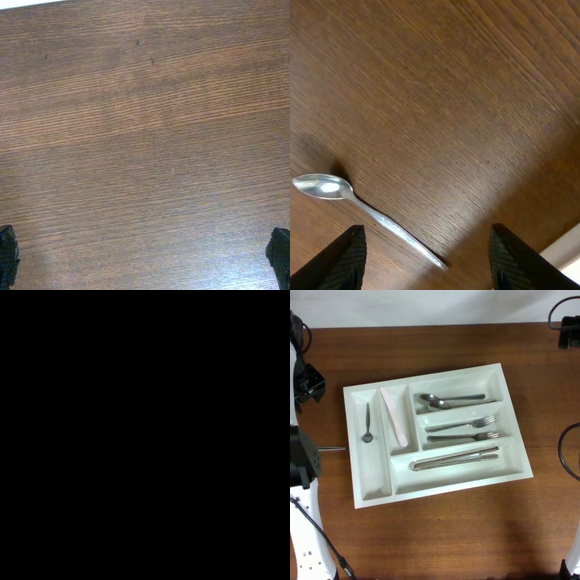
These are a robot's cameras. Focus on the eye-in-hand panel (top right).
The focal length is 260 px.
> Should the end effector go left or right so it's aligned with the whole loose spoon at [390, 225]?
In this image, the whole loose spoon at [390, 225] sits on the gripper's left.
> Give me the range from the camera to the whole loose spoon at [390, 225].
The z-distance from the camera to the whole loose spoon at [390, 225] is 20.7cm.
